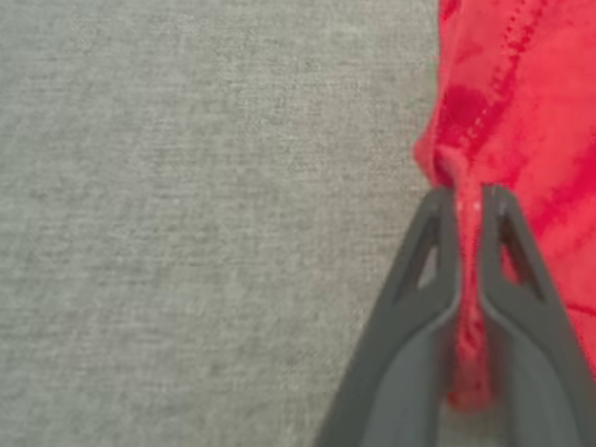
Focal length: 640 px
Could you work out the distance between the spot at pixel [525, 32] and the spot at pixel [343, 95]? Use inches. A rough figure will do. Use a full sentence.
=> The estimated distance from the spot at pixel [343, 95] to the spot at pixel [525, 32] is 2 in.
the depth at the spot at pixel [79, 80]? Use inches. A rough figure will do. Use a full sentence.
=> In this image, the depth of the spot at pixel [79, 80] is roughly 7 in.
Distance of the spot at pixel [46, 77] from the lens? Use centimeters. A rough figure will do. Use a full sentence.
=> Seen from the camera, the spot at pixel [46, 77] lies at a depth of 17 cm.
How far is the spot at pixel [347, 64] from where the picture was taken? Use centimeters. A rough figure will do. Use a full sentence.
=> The estimated depth of the spot at pixel [347, 64] from the camera is 17 cm.
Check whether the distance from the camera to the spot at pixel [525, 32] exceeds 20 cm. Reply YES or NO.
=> NO
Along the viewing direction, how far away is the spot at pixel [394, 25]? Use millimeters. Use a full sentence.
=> The z-distance from the camera to the spot at pixel [394, 25] is 176 mm.
